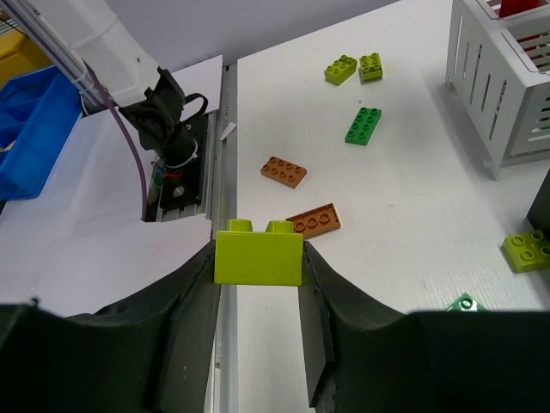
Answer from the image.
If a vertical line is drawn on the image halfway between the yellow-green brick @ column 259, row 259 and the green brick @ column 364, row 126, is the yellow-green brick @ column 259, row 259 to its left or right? Left
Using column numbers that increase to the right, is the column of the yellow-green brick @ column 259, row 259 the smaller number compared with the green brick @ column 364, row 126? Yes
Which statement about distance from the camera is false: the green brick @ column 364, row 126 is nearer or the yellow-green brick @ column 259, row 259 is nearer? The green brick is nearer
